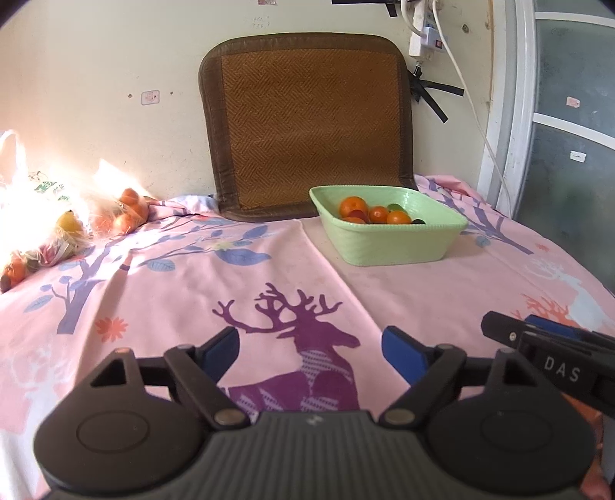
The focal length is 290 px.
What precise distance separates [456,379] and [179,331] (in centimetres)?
20.4

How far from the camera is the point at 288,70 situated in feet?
1.32

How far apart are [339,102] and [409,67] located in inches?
7.27

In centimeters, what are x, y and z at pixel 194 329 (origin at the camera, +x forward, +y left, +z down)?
(21.4, 9.7, 5.2)

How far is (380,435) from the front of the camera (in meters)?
0.05

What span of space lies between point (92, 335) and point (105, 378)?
169 mm

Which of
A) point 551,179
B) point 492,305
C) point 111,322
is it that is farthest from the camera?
point 551,179

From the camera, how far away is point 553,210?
473mm

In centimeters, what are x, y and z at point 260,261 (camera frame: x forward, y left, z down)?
(30.9, 5.9, -0.3)

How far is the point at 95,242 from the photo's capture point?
0.33m

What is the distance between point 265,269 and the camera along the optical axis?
297 millimetres

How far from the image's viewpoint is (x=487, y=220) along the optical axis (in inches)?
18.44

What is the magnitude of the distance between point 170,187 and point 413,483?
21.20 inches

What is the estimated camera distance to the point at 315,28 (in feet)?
1.25

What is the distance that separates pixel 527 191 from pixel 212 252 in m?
0.68

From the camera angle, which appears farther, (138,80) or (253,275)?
(138,80)

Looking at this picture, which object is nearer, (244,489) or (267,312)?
(244,489)

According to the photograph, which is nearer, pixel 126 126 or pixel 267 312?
pixel 267 312

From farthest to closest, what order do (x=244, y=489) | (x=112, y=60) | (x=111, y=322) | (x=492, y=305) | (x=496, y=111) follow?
(x=496, y=111), (x=112, y=60), (x=492, y=305), (x=111, y=322), (x=244, y=489)

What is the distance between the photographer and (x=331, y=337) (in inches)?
8.53

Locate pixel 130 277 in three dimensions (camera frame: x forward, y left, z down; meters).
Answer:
(0.272, 0.205, 0.014)

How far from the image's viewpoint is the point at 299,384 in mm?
177

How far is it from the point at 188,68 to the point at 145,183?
220 millimetres
